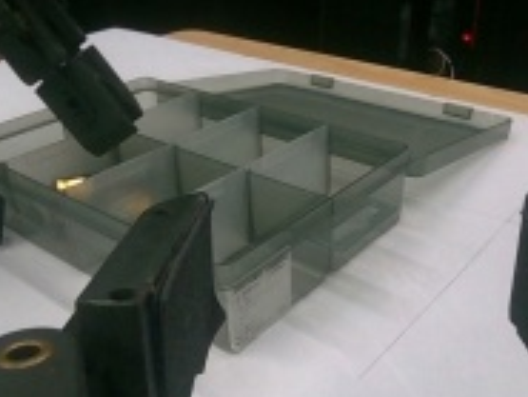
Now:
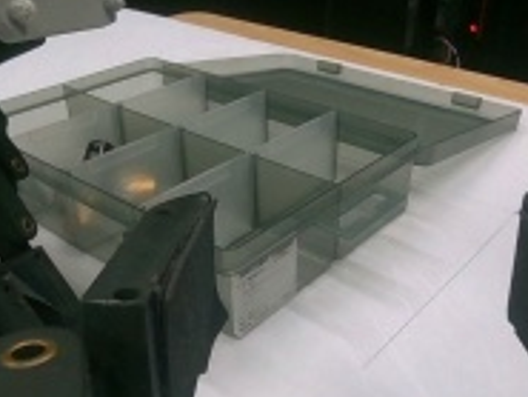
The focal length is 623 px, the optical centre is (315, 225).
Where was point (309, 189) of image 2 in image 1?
[303, 203]
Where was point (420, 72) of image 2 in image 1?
[413, 84]
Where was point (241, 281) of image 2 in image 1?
[236, 295]
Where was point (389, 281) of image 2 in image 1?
[383, 292]
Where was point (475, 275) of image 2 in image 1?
[469, 283]
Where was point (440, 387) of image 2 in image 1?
[436, 395]
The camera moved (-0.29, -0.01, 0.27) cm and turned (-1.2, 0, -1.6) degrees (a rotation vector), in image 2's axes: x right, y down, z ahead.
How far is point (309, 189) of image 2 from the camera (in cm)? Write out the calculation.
Same point in image 1: (303, 203)
Lens distortion: small
Corrected for the turn = (303, 203) rotated by (1.2, 0, 1.6) degrees = (304, 190)
Shift in x = 304 - 309 = -5 px, too small to triangulate
Estimated depth ≈ 26.1 cm
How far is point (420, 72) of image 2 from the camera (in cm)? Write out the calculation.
Same point in image 1: (413, 84)
Lens distortion: small
Corrected for the turn = (413, 84) rotated by (1.2, 0, 1.6) degrees = (418, 73)
Shift in x = 418 - 420 = -2 px, too small to triangulate
Estimated depth ≈ 55.2 cm
